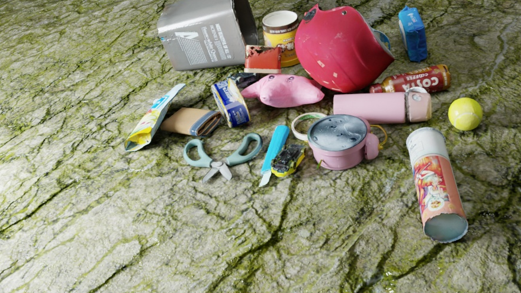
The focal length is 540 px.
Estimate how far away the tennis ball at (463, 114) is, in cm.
107.6
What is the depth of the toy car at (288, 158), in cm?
106.1
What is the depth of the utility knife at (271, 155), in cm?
109.3
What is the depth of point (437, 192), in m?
0.894
